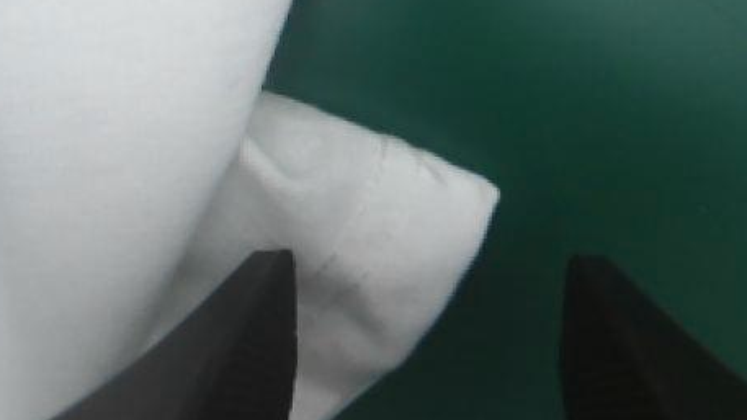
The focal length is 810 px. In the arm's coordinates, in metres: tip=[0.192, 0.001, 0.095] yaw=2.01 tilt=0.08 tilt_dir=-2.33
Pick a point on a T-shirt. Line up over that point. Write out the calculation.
T-shirt: at (373, 211)
Going straight down, the gripper lands at: (429, 286)
Gap right in the picture ≈ -0.008 m
Gap up in the picture ≈ 0.013 m
Picture right, in the arm's axes = (cos(yaw), sin(yaw)) = (cos(2.01), sin(2.01)) = (-0.425, 0.905)
Picture up, in the arm's axes = (-sin(yaw), cos(yaw)) = (-0.905, -0.425)
Move = gap right × picture right + gap up × picture up = -0.008 × (-0.425, 0.905) + 0.013 × (-0.905, -0.425) = (-0.008, -0.013) m
Target = tip + move = (0.192, 0.001) + (-0.008, -0.013) = (0.184, -0.012) m
Distance to move = √((-0.008)² + (-0.013)²) = 0.015 m
Already lined up (within 0.02 m)? 0.015 < 0.02, so yes
